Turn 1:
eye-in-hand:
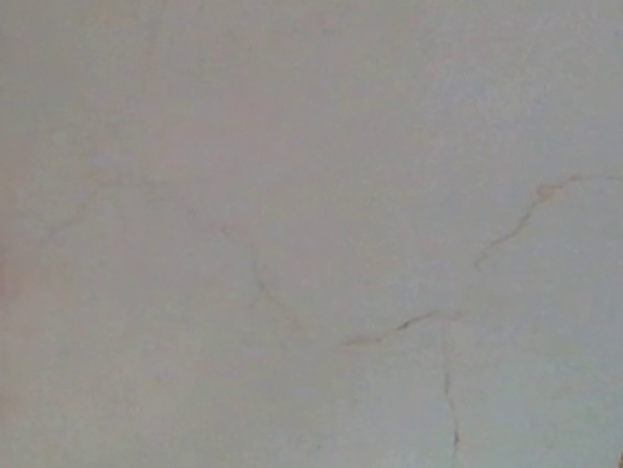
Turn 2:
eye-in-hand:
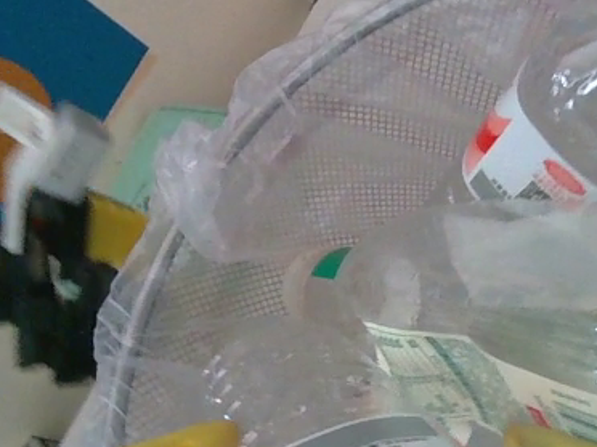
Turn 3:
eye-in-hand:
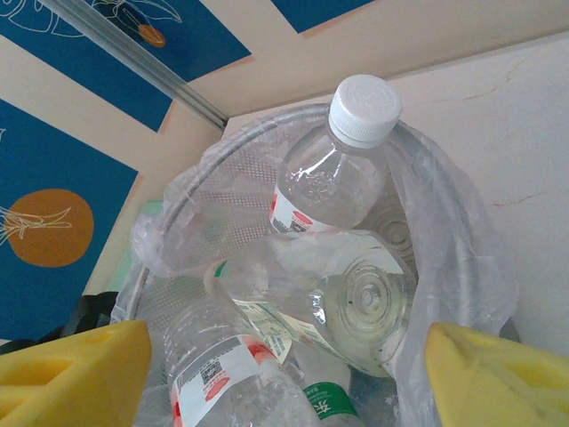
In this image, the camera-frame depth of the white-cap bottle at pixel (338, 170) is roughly 0.18 m.
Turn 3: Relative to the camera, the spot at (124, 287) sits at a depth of 0.28 m.
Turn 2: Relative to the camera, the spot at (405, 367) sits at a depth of 0.20 m.
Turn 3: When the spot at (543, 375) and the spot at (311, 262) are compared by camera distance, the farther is the spot at (311, 262).
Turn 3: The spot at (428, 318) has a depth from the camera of 0.12 m.
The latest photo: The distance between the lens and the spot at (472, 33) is 0.50 m.
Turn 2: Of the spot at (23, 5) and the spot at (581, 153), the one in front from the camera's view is the spot at (581, 153).
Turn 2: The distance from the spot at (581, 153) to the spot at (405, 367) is 0.08 m.
